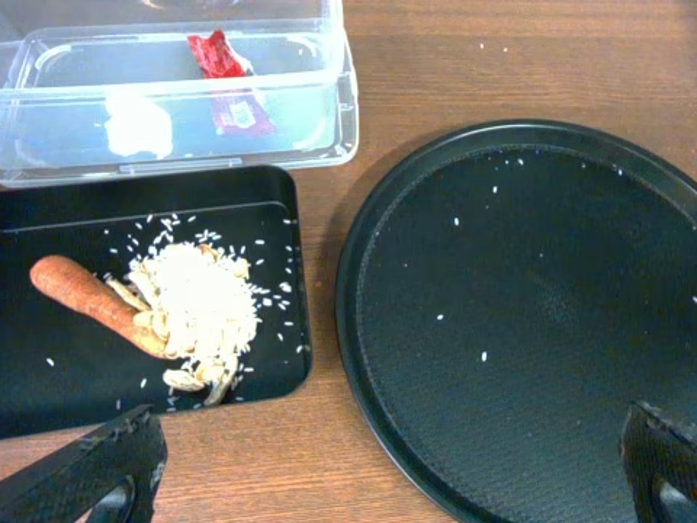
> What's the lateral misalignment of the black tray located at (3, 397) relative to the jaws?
27.5 cm left
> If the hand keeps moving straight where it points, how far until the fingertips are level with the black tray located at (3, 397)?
Approx. 18.1 cm
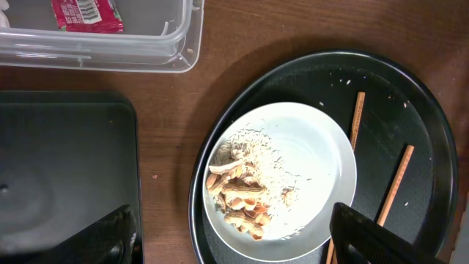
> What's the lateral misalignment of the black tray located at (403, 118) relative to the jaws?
22.8 cm right
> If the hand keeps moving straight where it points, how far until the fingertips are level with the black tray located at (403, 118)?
Approx. 22.5 cm
